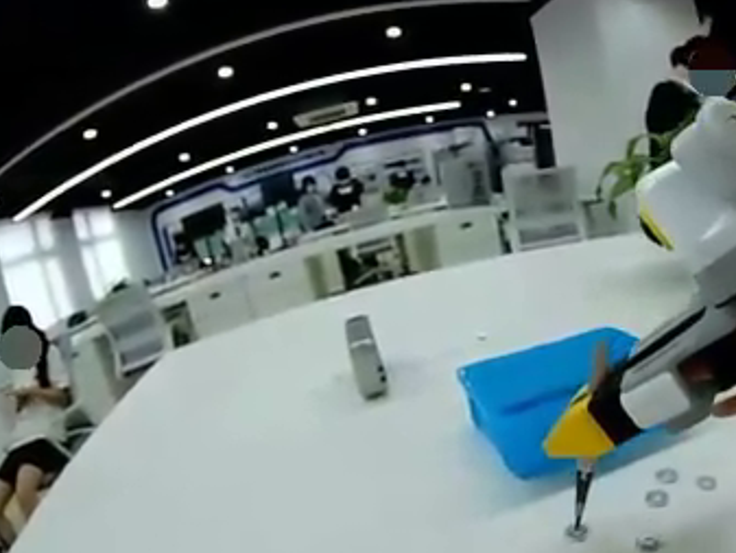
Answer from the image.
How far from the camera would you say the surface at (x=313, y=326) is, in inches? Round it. About 36 in.
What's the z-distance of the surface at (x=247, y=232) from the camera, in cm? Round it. About 567 cm.
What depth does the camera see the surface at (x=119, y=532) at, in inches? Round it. About 14 in.
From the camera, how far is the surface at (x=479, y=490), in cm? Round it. About 30 cm.
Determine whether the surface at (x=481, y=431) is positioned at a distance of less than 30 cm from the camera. No.
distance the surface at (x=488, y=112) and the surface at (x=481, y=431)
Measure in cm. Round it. About 554 cm.
